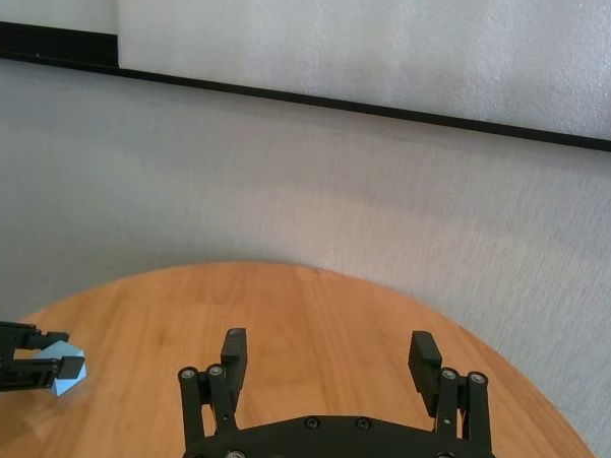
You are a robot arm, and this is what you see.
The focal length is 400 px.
Taking depth into account, what's the distance between the spot at <456, 154> and the spot at <92, 191>, in mm? Tell me briefly.
I get 621 mm.

Taking depth into account, what's the distance between the spot at <314, 78> and the spot at <530, 331>, in mm? Tell me briefly.
I get 433 mm.

Taking depth into account, what's the distance between the spot at <390, 454> and the spot at <83, 101>, in mm? Tell me briefly.
I get 733 mm.

whats closer to the camera the spot at <314, 78> or the spot at <390, 454>
Tell me briefly.
Should be the spot at <390, 454>.

Tell me the distance between the camera and the spot at <386, 5>. Answer in mm. Tell me briefly.
Around 439 mm.

What distance is the spot at <530, 331> from the camera at, in mm? Tell me briefly.
Roughly 532 mm from the viewpoint.

the depth at the spot at <83, 101>, in mm? Tell me briefly.
Looks like 658 mm.

